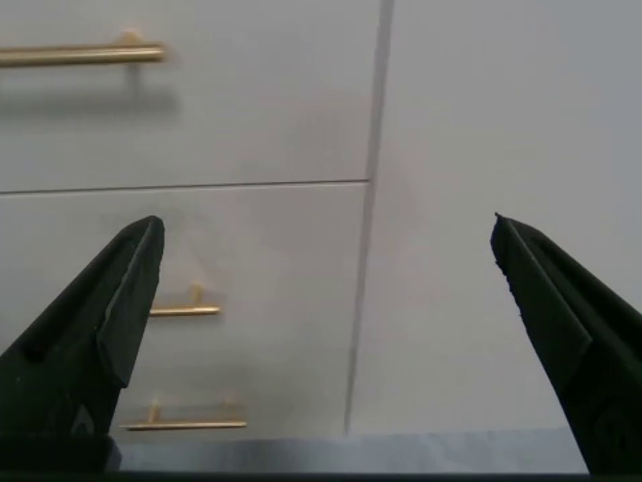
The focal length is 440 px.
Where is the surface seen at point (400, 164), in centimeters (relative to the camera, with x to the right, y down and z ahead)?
(5.8, -5.6, 32.2)

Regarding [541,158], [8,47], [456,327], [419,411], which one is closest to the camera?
[8,47]

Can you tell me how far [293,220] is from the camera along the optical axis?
1.150 ft

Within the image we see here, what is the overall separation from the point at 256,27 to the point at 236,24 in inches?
0.45

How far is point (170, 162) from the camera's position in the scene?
11.97 inches

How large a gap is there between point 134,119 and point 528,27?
0.812 ft

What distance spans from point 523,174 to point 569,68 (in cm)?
8.2

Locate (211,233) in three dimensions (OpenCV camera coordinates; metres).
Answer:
(-0.089, -0.006, 0.354)

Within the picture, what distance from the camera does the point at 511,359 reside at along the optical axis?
0.538 metres

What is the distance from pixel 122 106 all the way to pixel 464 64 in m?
0.216

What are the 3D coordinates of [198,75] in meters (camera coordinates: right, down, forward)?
(-0.074, -0.100, 0.263)

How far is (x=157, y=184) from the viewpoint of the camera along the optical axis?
0.315 metres

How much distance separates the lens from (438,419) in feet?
2.144

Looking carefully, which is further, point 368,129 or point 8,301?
point 8,301

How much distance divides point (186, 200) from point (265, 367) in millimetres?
254

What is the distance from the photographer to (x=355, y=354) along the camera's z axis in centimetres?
49.9

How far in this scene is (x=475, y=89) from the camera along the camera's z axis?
286 millimetres

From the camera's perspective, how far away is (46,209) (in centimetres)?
32.2

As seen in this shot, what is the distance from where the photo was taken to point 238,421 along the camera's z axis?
0.546 meters

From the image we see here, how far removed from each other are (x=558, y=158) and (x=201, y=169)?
0.857 ft

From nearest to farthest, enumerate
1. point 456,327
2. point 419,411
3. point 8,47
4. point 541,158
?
point 8,47 → point 541,158 → point 456,327 → point 419,411

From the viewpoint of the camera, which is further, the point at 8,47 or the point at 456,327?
the point at 456,327
